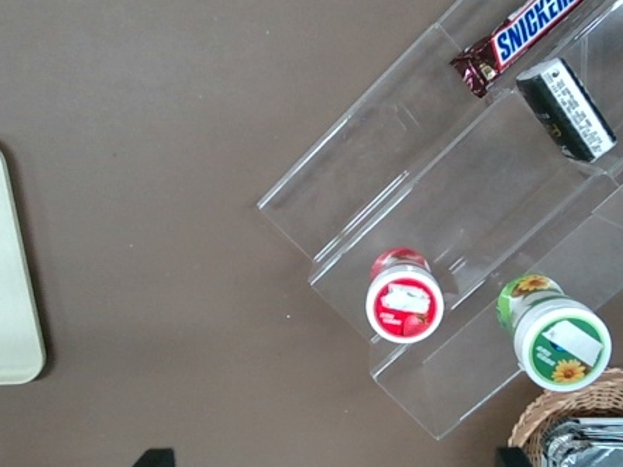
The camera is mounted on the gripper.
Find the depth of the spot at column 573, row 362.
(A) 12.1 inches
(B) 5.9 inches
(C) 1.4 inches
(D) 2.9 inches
A
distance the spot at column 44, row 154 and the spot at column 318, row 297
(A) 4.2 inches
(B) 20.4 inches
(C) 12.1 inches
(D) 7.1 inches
C
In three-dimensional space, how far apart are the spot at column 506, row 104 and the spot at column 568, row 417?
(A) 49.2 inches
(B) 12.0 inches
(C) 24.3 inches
B
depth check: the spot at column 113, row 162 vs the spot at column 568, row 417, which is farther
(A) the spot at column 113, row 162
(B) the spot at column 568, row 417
A
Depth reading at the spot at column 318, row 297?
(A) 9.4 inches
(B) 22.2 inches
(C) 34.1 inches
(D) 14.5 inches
B
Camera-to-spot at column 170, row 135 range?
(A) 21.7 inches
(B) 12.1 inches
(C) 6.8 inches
A
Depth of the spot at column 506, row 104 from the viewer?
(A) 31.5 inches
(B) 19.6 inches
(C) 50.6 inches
B
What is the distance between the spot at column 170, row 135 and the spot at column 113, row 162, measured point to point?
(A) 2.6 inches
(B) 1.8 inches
A
